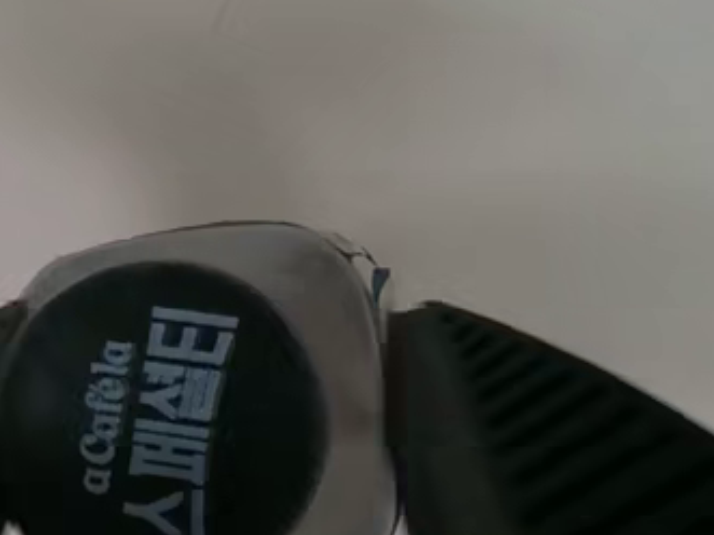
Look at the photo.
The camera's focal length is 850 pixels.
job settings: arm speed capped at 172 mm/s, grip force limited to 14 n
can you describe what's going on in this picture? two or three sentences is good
a pale, rounded item with a dark circle and light lettering, including 'a caféla', sits at the lower left. a black ridged gripper finger is right up against its right side. the background is a plain, pale surface with nothing else clear on it.
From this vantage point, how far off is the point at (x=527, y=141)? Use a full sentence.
The depth of the point at (x=527, y=141) is 27.3 cm.
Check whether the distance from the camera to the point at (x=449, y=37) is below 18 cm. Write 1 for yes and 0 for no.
0
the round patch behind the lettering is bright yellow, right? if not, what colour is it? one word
black
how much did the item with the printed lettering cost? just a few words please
can't tell from the photo
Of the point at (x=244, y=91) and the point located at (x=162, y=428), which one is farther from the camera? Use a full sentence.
In this photo, of the point located at (x=162, y=428) and the point at (x=244, y=91), the more distant one is the point at (x=244, y=91).
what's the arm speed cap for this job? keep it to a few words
172 mm/s
